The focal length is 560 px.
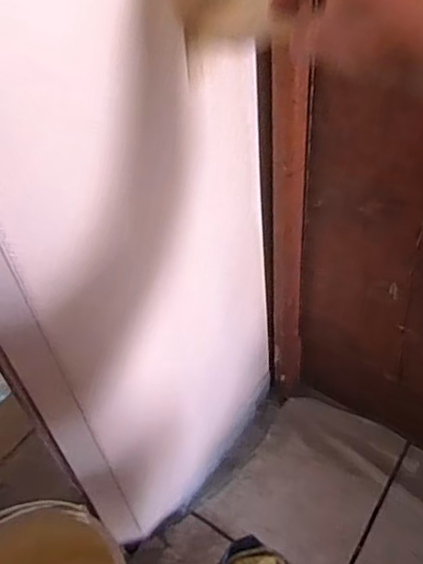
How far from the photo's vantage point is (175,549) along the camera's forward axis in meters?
0.717

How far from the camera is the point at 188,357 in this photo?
603 millimetres

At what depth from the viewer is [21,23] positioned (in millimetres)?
281

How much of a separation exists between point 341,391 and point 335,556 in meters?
0.208

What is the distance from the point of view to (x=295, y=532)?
723mm

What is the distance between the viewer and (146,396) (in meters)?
0.561

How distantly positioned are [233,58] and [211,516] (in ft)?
1.893

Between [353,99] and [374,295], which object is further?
[374,295]

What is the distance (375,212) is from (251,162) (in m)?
0.130

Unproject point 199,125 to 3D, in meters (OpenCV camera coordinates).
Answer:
(-0.010, -0.127, 0.445)

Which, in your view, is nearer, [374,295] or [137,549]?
[374,295]

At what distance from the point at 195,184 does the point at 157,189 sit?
0.054 meters

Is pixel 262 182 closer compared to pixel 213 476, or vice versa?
pixel 262 182

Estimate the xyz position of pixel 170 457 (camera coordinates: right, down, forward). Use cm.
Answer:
(-4.9, 20.8, 67.3)

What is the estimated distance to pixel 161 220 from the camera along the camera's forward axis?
0.457 meters

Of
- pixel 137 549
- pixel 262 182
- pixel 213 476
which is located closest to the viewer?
pixel 262 182

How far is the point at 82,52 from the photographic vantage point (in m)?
0.321

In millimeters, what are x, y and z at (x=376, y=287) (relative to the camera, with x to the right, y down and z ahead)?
(179, 5, 598)

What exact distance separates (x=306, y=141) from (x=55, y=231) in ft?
0.890

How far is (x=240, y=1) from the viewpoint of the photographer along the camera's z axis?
1.364 feet

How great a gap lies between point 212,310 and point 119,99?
293 mm

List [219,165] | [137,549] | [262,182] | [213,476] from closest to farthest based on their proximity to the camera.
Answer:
[219,165] → [262,182] → [137,549] → [213,476]

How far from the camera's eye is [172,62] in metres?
0.383
